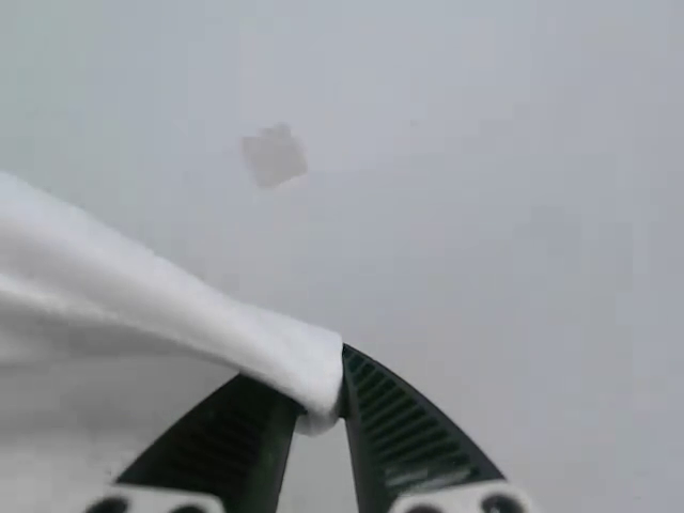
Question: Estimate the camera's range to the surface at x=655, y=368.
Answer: 29.6 cm

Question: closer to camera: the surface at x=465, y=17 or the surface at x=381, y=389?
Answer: the surface at x=381, y=389

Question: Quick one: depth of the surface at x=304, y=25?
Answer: 25.6 cm

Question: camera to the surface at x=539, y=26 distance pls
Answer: 27.5 cm

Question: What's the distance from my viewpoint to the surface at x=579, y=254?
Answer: 28.3 cm

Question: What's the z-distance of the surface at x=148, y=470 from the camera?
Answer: 8.1 cm

